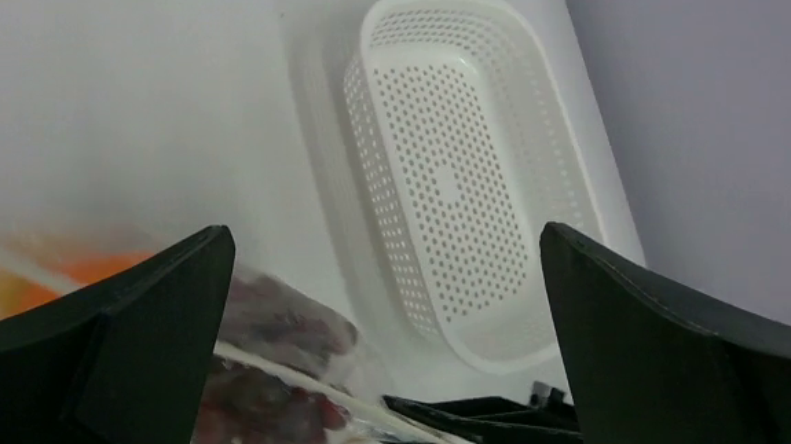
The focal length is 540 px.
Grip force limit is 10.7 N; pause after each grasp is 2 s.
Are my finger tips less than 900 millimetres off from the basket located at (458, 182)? Yes.
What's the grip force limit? 10.7 N
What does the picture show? An empty white plastic basket with holes sits on a pale surface, with black gripper fingers and blurry dark red and orange items near the bottom edge.
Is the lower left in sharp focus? No, it's blurry
